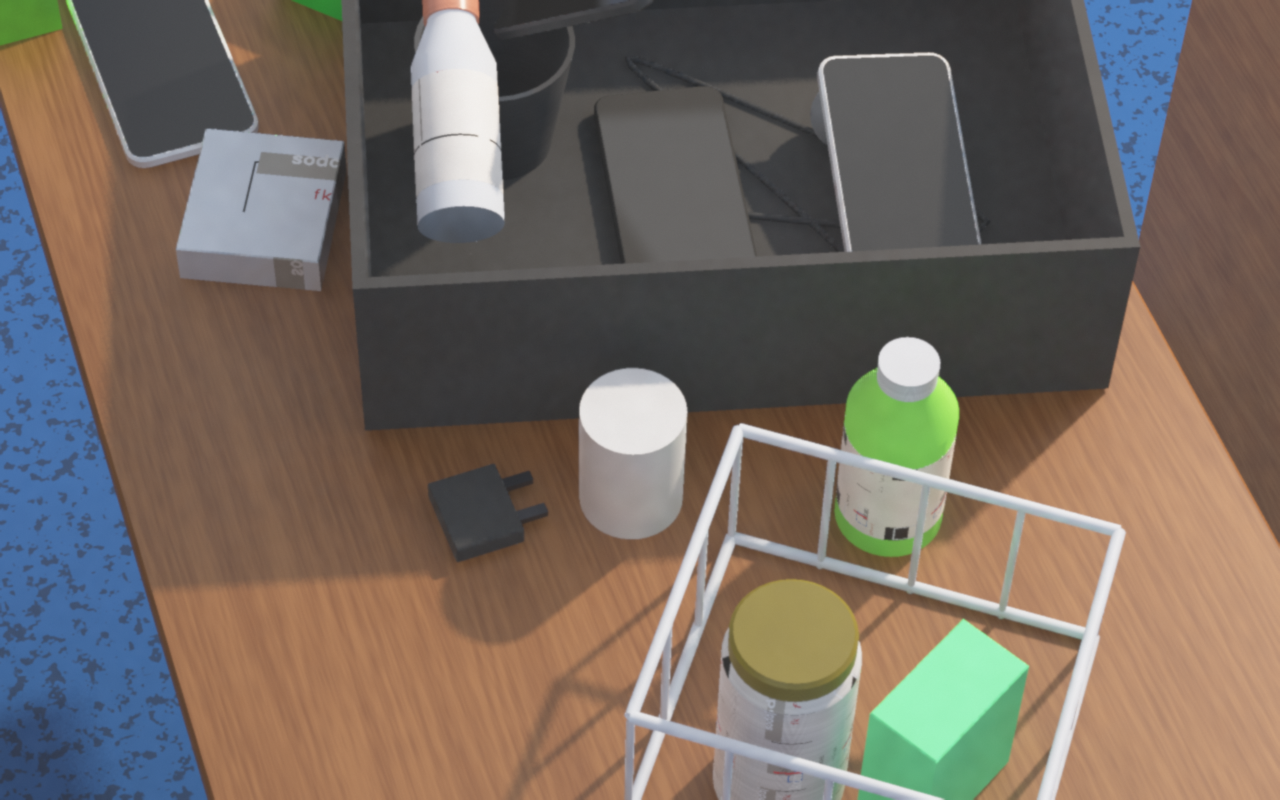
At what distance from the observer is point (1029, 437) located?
1.709 m

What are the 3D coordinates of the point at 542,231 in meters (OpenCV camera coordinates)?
(-0.054, -0.094, 1.782)

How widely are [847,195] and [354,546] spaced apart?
335 millimetres

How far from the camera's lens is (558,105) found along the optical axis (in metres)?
1.775

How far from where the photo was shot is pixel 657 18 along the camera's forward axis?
6.169ft

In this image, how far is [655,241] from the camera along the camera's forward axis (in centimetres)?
176.3

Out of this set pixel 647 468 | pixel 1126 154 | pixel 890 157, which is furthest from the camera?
pixel 1126 154

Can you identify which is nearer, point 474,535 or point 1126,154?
point 474,535

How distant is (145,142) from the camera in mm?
1812

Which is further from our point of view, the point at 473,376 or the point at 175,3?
the point at 175,3

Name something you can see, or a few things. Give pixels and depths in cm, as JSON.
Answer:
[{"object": "plug", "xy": [481, 511], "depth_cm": 165.8}, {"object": "jar", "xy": [788, 688], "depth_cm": 145.3}]

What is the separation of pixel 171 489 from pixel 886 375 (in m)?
0.387

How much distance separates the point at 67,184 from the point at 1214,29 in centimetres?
94.8

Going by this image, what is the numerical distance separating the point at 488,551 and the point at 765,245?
25.3 cm

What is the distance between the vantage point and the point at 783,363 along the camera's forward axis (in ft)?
5.527

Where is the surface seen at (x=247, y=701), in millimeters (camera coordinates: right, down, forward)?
(-196, 151, 1602)

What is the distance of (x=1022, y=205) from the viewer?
70.84 inches

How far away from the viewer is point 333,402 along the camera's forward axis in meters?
1.715
